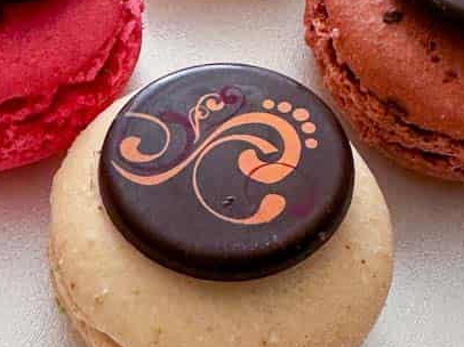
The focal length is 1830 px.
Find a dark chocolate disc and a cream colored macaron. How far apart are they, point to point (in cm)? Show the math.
Dark chocolate disc: at (228, 172), depth ≈ 23.5 cm
Cream colored macaron: at (185, 209), depth ≈ 23.2 cm
Difference in the image plane ≈ 0.7 cm
Depth difference = 23.5 - 23.2 = 0.3 cm
Total distance = √(difference in the image plane² + depth difference²) = √(0.7² + 0.3²) = 0.8 cm
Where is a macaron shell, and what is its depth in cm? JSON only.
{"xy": [220, 314], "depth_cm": 23.3}
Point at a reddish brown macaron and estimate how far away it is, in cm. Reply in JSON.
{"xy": [463, 48], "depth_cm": 25.7}
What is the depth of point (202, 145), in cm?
23.8
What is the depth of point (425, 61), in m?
0.257
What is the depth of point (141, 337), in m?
0.233
